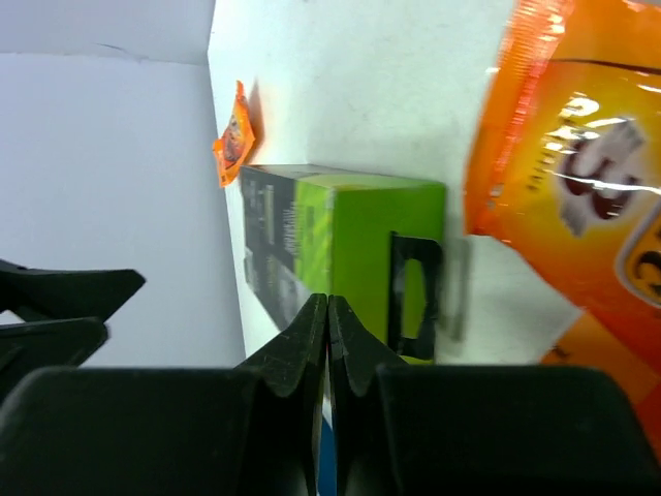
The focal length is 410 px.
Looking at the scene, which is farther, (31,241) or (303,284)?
(31,241)

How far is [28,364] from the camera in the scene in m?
0.19

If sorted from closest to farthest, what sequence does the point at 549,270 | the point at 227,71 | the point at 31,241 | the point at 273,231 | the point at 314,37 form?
the point at 549,270, the point at 273,231, the point at 314,37, the point at 227,71, the point at 31,241

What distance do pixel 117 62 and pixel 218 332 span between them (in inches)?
21.07

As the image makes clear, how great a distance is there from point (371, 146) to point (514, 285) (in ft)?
0.40

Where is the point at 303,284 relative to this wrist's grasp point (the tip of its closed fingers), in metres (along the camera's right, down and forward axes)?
(-0.009, 0.000, 0.049)

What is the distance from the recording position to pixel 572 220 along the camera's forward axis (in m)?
0.10

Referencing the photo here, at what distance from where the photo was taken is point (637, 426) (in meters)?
0.03

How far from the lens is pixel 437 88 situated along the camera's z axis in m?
0.18

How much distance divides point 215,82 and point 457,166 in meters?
0.66

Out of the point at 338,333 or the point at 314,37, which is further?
the point at 314,37

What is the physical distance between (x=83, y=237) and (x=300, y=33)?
556 millimetres

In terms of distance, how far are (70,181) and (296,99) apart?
54.1 cm

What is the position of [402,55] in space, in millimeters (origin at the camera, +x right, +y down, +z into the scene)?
(36, -94, 198)

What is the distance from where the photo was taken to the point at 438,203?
0.18m

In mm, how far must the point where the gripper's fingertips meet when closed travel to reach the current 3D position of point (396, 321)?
46

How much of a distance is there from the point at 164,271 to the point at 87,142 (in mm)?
264

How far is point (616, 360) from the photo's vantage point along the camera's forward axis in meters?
0.10

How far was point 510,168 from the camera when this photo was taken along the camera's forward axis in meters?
0.12

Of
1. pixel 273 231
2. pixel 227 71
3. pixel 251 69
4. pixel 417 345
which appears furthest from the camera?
pixel 227 71

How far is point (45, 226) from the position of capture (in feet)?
2.18

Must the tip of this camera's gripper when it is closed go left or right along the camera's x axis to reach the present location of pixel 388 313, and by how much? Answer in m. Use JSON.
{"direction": "right", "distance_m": 0.029}

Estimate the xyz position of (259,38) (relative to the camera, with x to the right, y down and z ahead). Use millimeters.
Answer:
(-73, -221, 431)

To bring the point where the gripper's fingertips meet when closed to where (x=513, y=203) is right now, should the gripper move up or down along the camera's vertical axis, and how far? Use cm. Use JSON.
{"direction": "up", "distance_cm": 3.2}

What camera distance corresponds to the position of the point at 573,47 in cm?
10.0

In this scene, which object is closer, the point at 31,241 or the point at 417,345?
the point at 417,345

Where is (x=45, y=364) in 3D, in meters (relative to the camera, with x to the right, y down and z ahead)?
(-0.136, 0.057, 0.194)
